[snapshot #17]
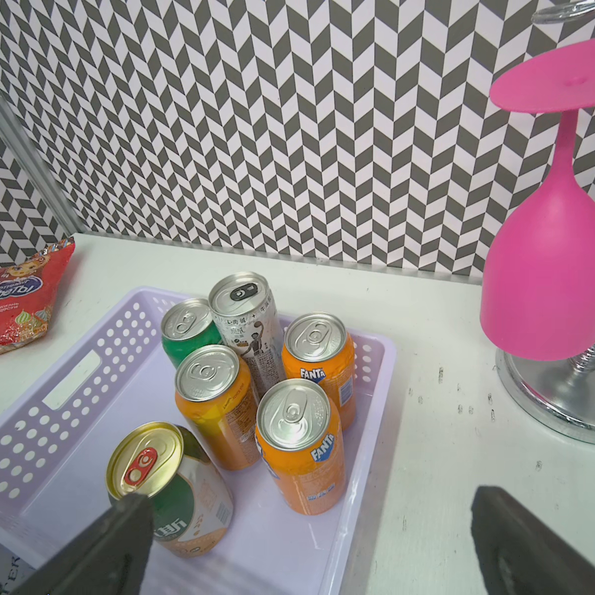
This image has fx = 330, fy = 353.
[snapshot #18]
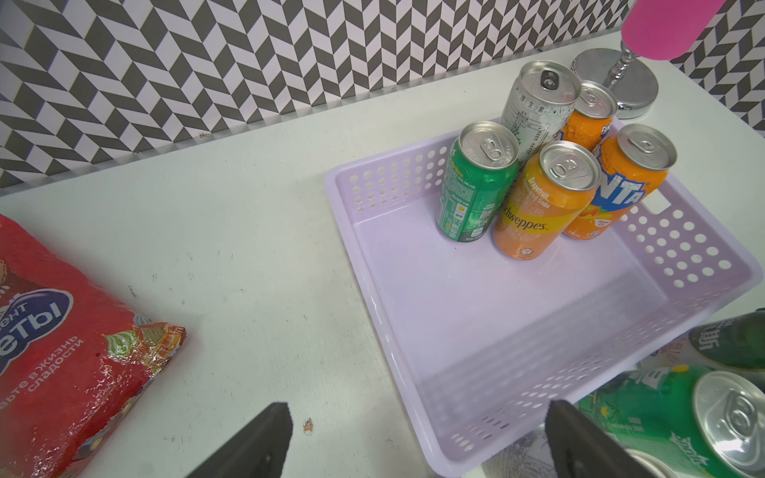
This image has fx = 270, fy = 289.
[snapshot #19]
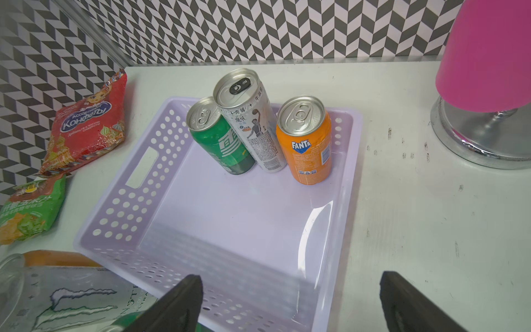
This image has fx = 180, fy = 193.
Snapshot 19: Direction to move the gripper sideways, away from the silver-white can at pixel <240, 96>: right.
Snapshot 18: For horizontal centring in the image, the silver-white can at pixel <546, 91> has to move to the left.
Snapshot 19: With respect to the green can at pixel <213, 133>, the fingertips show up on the right side of the frame.
